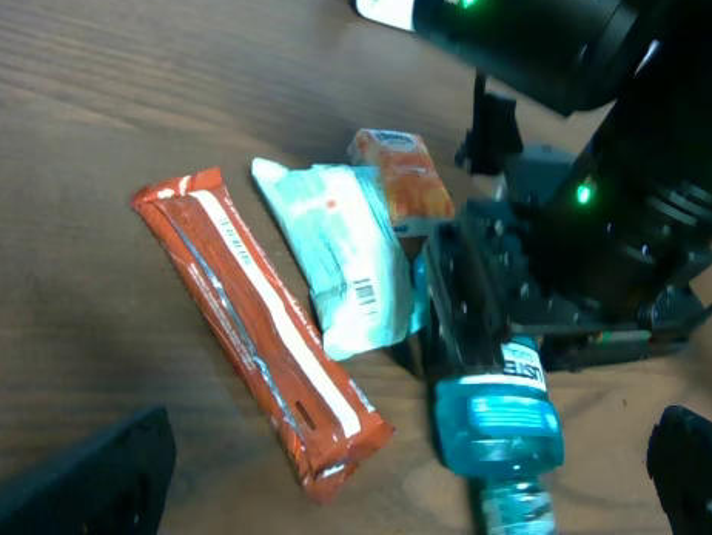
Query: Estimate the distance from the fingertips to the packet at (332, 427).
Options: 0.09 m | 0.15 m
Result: 0.15 m
